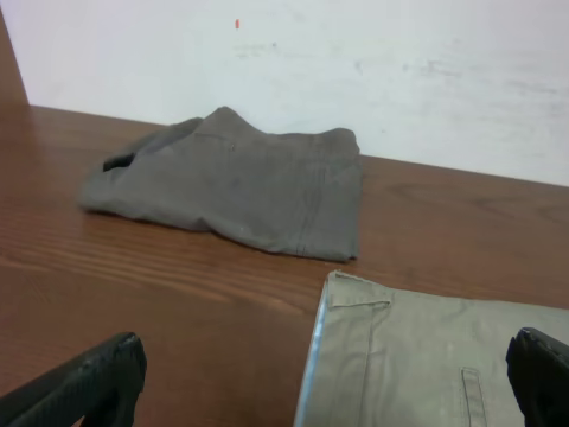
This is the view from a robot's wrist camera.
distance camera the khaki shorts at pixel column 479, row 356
12.1 inches
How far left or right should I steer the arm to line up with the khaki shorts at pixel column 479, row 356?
Right 4.8 inches
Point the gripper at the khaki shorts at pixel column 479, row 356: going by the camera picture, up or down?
Down
